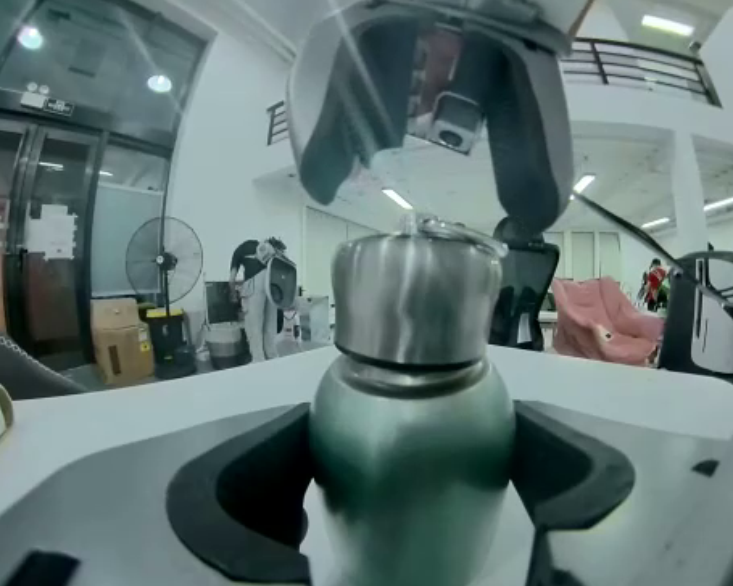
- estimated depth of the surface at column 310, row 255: 4.90 m
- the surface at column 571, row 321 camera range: 1.22 m
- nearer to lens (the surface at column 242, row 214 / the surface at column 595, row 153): the surface at column 595, row 153
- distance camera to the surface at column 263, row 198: 3.76 m
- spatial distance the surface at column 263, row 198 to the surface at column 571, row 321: 4.28 m
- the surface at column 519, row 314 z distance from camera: 1.09 m
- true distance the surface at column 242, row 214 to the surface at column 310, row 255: 1.66 m
